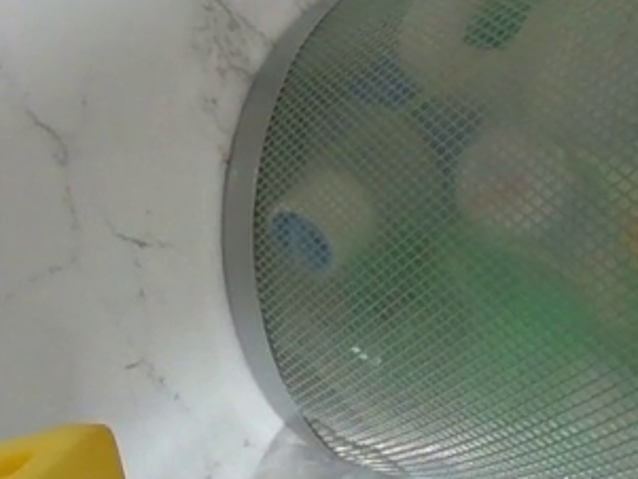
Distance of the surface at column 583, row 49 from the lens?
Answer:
about 208 mm
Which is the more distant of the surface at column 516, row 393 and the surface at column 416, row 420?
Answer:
the surface at column 416, row 420
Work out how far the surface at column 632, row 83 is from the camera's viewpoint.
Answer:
about 193 mm
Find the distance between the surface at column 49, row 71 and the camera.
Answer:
about 249 mm
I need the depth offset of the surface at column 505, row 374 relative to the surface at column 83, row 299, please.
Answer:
about -44 mm
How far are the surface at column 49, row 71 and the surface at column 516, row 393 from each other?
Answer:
about 161 mm
